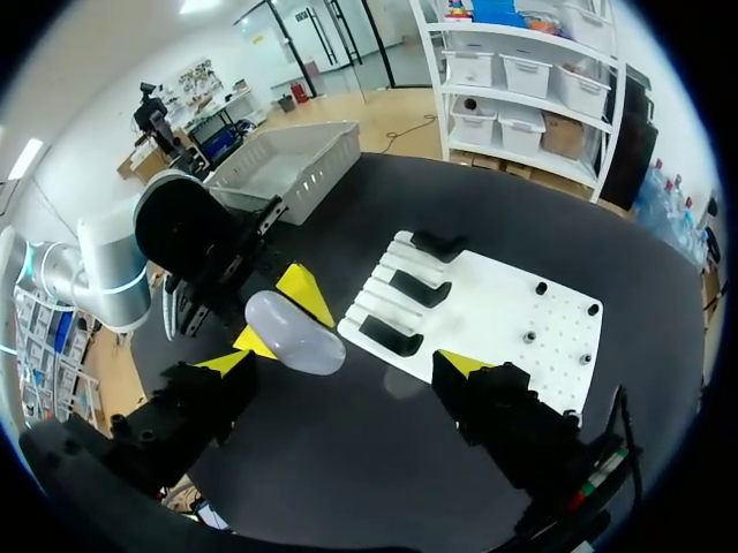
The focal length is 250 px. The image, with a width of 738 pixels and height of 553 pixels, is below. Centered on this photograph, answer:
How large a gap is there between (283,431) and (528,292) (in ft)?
1.04

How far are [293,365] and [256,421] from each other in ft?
0.70

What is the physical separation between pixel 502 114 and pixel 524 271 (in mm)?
1444

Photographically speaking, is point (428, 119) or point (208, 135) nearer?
point (428, 119)

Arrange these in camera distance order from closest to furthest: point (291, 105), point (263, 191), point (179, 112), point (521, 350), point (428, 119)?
point (521, 350) < point (263, 191) < point (428, 119) < point (179, 112) < point (291, 105)

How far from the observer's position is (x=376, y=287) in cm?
28.4

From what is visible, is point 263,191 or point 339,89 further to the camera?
point 339,89

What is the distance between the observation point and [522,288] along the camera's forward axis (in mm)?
224

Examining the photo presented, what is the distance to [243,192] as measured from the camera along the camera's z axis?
1.267 ft

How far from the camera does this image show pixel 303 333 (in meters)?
0.10

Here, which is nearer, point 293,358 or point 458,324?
point 293,358

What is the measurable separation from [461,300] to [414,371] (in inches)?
3.58

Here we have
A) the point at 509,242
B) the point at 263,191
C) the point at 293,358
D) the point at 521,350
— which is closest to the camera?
the point at 293,358

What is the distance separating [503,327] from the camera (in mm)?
212

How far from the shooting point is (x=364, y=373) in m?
0.24

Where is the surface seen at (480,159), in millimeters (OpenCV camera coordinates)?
(864, -753, 1395)

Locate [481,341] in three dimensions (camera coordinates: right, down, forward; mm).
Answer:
(127, 73, 214)

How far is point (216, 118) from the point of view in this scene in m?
2.87

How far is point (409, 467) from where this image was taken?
0.17 metres

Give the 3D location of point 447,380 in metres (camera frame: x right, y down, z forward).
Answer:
(0.039, 0.047, 0.089)

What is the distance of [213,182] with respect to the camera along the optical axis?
1.688 feet

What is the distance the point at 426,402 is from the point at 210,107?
4628 millimetres

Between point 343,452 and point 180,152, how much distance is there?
2440mm
